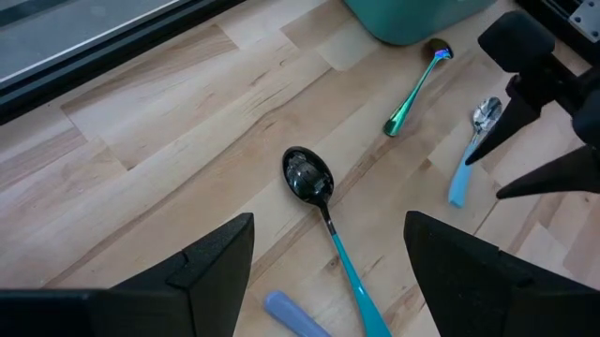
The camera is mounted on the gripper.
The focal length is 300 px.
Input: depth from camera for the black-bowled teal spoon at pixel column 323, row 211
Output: 27.1 cm
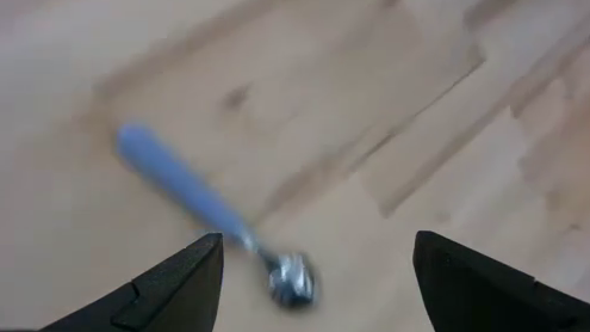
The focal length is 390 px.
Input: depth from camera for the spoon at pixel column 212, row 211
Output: 22.5 cm
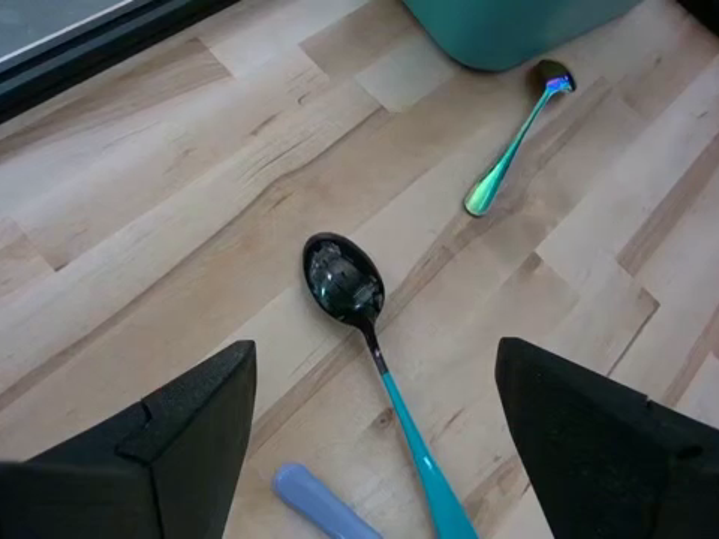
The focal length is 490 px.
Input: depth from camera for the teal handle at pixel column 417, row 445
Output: 26.3 cm
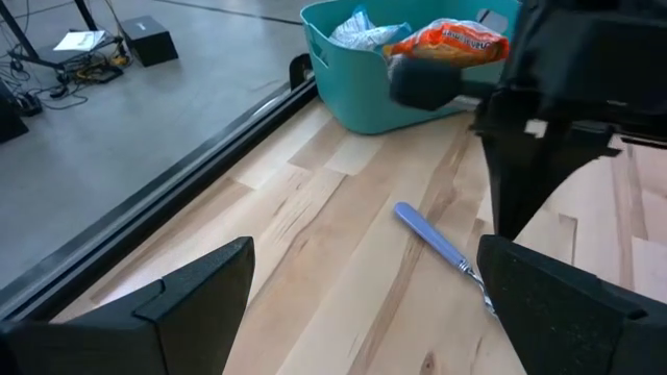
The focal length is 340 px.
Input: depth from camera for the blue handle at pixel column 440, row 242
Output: 30.4 cm
